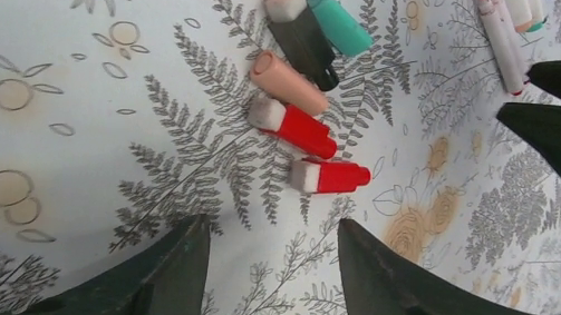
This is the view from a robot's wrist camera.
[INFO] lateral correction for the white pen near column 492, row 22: right
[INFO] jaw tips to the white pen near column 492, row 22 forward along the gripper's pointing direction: 145 mm
